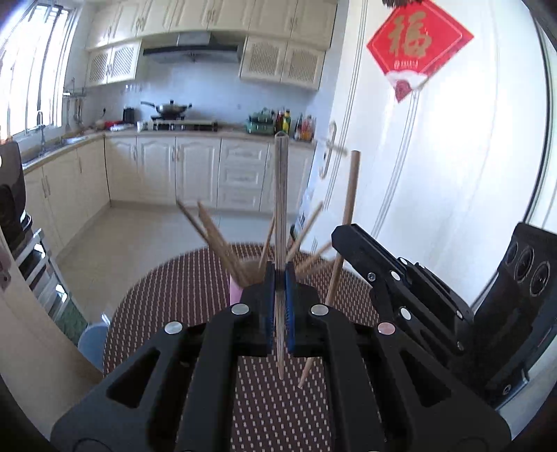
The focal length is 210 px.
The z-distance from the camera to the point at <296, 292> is 9 cm.
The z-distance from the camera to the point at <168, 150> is 163 cm.
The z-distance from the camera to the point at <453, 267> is 35 cm.
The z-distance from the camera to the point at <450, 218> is 37 cm.
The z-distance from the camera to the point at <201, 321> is 32 cm.
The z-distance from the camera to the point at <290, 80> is 174 cm.
